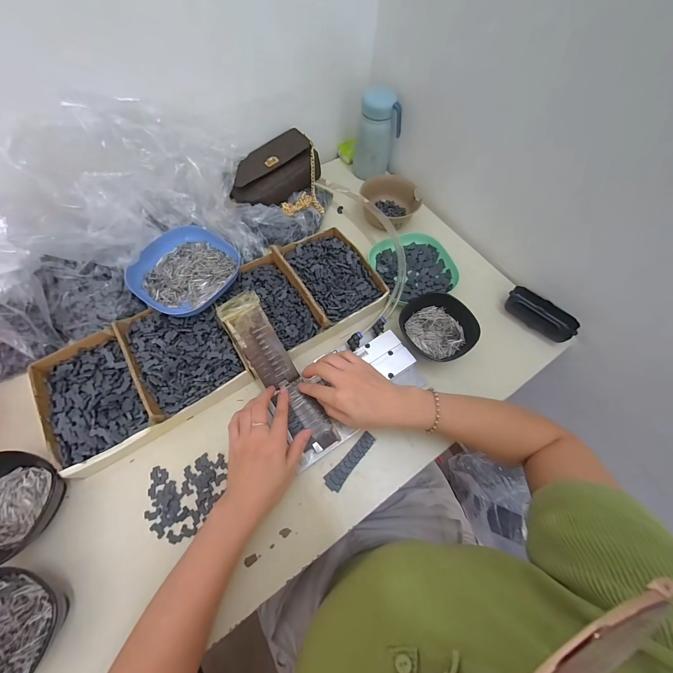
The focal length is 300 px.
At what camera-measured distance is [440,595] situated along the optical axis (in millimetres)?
262

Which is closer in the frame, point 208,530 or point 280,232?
point 208,530

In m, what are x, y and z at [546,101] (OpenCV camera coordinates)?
(0.272, -0.304, 0.382)

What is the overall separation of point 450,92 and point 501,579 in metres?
0.683

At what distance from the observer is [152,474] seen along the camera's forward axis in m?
0.376

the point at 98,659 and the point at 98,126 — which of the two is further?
the point at 98,126

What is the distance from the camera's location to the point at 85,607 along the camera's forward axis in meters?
0.320

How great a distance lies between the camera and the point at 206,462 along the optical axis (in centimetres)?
38.5

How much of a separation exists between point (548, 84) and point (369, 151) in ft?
0.981

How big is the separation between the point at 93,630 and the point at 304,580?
0.255 meters

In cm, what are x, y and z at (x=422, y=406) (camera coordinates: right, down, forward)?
(10.1, 8.3, 34.8)

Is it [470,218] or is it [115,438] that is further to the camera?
[470,218]

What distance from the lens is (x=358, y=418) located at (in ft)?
1.150

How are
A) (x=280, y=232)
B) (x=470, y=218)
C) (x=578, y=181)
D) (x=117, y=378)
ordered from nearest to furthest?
(x=578, y=181) < (x=117, y=378) < (x=280, y=232) < (x=470, y=218)

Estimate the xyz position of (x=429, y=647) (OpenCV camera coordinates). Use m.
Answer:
(0.074, 0.245, 0.233)

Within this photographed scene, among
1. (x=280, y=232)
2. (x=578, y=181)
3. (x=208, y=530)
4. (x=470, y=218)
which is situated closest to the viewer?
(x=208, y=530)

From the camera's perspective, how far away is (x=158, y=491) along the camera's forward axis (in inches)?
14.48

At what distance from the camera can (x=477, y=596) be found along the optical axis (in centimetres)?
24.6

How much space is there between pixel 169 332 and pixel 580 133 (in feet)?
1.887

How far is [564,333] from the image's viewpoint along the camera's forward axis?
1.499 ft

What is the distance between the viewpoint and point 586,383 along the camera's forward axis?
49.3 cm

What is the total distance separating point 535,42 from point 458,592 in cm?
63.6

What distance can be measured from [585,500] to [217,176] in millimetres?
608
